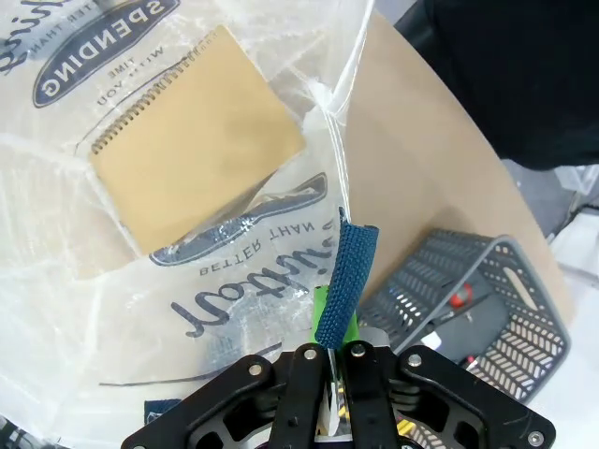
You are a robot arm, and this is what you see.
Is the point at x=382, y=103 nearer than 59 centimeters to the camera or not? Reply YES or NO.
YES
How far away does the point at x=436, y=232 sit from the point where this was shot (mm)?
Its depth is about 384 millimeters.
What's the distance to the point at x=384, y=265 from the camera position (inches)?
15.4 inches from the camera.
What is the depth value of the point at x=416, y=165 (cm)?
I'd say 38.3 centimeters.
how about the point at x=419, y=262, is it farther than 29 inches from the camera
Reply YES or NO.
NO
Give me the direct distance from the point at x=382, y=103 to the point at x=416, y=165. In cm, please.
8.3 centimeters
